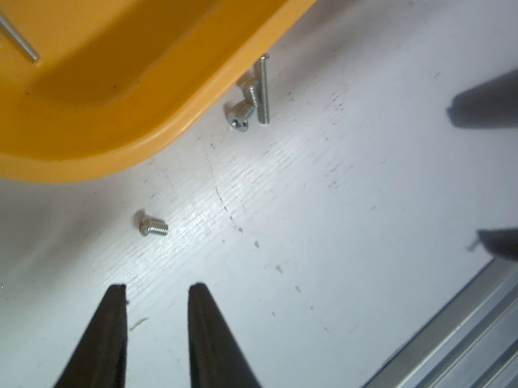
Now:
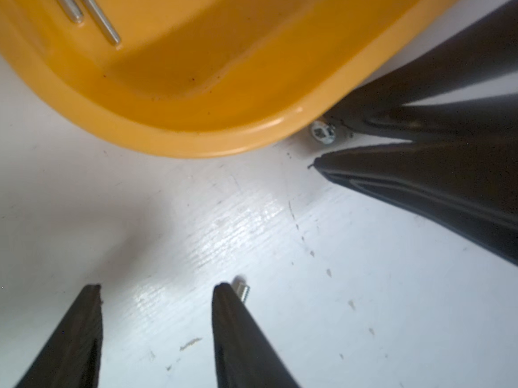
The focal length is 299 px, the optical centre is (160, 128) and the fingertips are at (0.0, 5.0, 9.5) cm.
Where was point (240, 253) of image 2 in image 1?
[175, 239]
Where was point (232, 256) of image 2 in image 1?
[169, 242]
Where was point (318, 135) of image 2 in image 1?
[236, 125]
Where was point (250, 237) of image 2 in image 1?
[183, 223]
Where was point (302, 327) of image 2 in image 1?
[238, 294]
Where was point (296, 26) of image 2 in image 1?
[207, 25]
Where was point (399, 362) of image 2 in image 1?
[323, 311]
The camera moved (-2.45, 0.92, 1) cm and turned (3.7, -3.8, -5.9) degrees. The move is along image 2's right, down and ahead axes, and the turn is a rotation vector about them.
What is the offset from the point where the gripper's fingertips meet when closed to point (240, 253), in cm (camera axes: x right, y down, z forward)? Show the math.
Same point in image 1: (175, 239)
Lens distortion: small
Without the rotation = (175, 239) rotated by (-3.7, 3.8, 5.9) degrees = (183, 264)
Parallax in x = 183 - 240 = -57 px
Pixels from centre = 183 - 160 = 23 px
Depth = (focal length * move right - pixels from centre * move ahead) / parallax = (299 * (-2.45) - 23 * 1) / (-57) = (-732.55 - 23) / (-57) = -755.55 / (-57) = 13.3 cm
Right of the camera: about 3.5 cm
Down from the camera: about 5.2 cm
From the fingertips = (right, down, depth) - fingertips = (3.5, 5.2, 13.3) - (0.0, 5.0, 9.5) = (3.5, 0.2, 3.8) cm
Would the fingertips close on that exact spot? no
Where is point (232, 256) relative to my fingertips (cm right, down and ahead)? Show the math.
Same point in image 1: (169, 242)
Lens distortion: small
Without the rotation = (169, 242) rotated by (-3.7, 3.8, 5.9) degrees = (176, 266)
Parallax in x = 176 - 232 = -56 px
Pixels from centre = 176 - 160 = 16 px
Depth = (focal length * move right - pixels from centre * move ahead) / parallax = (299 * (-2.45) - 16 * 1) / (-56) = (-732.55 - 16) / (-56) = -748.55 / (-56) = 13.4 cm
Right of the camera: about 3.2 cm
Down from the camera: about 5.4 cm
From the fingertips = (right, down, depth) - fingertips = (3.2, 5.4, 13.4) - (0.0, 5.0, 9.5) = (3.2, 0.4, 3.9) cm
Would the fingertips close on that exact spot? no
